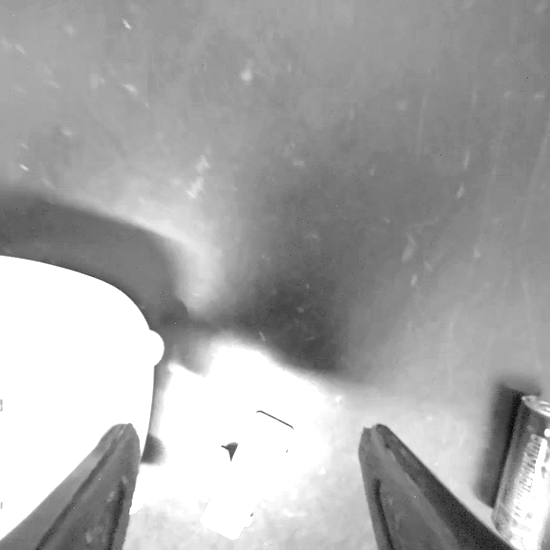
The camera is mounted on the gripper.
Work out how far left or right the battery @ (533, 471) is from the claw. Right by 9.7 centimeters.
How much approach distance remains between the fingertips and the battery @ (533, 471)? 0.6 centimeters.
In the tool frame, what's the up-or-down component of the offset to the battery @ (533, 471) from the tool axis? Down by 1.8 centimeters.
